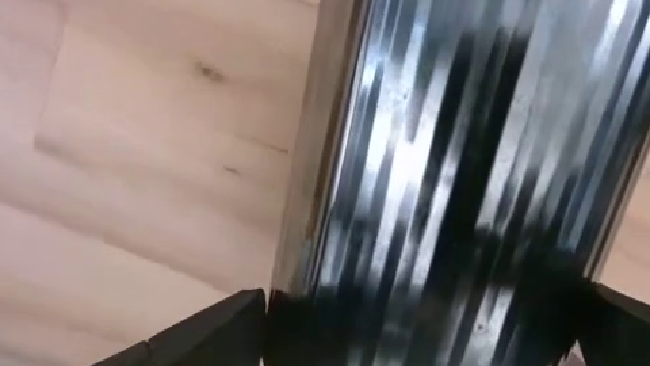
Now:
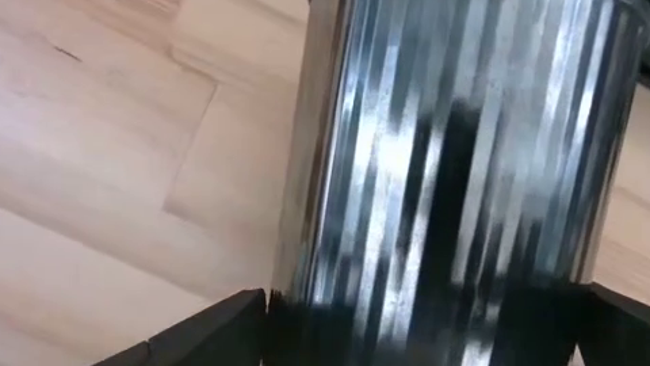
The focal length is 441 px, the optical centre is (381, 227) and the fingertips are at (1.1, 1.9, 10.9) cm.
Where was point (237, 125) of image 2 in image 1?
[101, 51]
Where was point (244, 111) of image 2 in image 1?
[104, 35]
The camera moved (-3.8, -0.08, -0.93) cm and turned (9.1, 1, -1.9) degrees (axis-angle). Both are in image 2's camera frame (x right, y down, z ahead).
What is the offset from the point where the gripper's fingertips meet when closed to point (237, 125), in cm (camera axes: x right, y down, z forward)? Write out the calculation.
In image 1: (101, 51)
Lens distortion: small
Corrected for the turn = (101, 51) rotated by (-9.1, -1, 1.9) degrees = (109, 118)
Shift in x = 109 - 237 = -128 px
Pixels from centre = 109 - 381 = -272 px
Depth = (focal length · move right - pixels from centre · move ahead) / shift = (441 · (-3.8) - (-272) · (-0.93)) / (-128) = (-1675.8 - 252.96) / (-128) = -1928.76 / (-128) = 15.1 cm
Right of the camera = (x - centre x) · depth / focal length = (237 - 381) · 15.1 / 441 = -4.9 cm
Down from the camera = (y - centre y) · depth / focal length = (125 - 227) · 15.1 / 441 = -3.5 cm
From the fingertips = (right, down, depth) - fingertips = (-4.9, -3.5, 15.1) - (1.1, 1.9, 10.9) = (-6.0, -5.4, 4.2) cm
Would the fingertips close on that exact spot? no
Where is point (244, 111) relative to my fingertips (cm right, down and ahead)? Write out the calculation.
In image 1: (104, 35)
Lens distortion: small
Corrected for the turn = (104, 35) rotated by (-9.1, -1, 1.9) degrees = (114, 103)
Shift in x = 114 - 244 = -130 px
Pixels from centre = 114 - 381 = -267 px
Depth = (focal length · move right - pixels from centre · move ahead) / shift = (441 · (-3.8) - (-267) · (-0.93)) / (-130) = (-1675.8 - 248.31) / (-130) = -1924.11 / (-130) = 14.8 cm
Right of the camera = (x - centre x) · depth / focal length = (244 - 381) · 14.8 / 441 = -4.6 cm
Down from the camera = (y - centre y) · depth / focal length = (111 - 227) · 14.8 / 441 = -3.9 cm
From the fingertips = (right, down, depth) - fingertips = (-4.6, -3.9, 14.8) - (1.1, 1.9, 10.9) = (-5.7, -5.8, 3.9) cm
Would the fingertips close on that exact spot? no
